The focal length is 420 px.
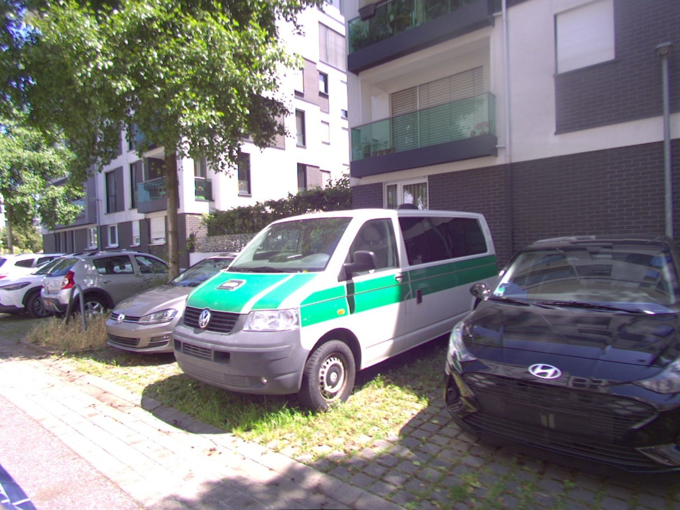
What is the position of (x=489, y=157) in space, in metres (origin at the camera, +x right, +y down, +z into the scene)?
(3.39, -2.15, 9.76)

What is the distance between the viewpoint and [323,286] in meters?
3.85

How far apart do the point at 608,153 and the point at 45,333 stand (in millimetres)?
11086

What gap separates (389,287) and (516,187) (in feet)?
20.3

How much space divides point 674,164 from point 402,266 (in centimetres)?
613

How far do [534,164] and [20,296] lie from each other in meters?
12.5

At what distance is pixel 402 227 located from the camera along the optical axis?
4.96 metres

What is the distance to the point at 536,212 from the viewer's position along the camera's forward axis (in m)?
9.39

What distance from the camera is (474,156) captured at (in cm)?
982

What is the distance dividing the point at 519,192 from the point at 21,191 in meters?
16.8

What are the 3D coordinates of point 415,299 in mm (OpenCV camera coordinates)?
(862, 499, 4901)

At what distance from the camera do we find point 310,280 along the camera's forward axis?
3.79 metres

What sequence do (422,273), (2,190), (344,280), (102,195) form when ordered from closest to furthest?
1. (344,280)
2. (422,273)
3. (2,190)
4. (102,195)

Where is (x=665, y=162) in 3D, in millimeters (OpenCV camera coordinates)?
(5828, -1610, 7832)

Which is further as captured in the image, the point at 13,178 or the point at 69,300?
the point at 13,178

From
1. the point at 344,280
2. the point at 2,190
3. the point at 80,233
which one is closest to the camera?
the point at 344,280

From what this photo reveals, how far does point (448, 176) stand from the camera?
10446mm

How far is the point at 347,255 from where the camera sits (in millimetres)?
4038

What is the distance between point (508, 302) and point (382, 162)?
7905mm

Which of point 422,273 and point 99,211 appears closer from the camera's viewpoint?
point 422,273

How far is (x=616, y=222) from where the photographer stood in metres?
8.34

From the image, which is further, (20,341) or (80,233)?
(80,233)

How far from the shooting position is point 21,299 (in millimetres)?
10194
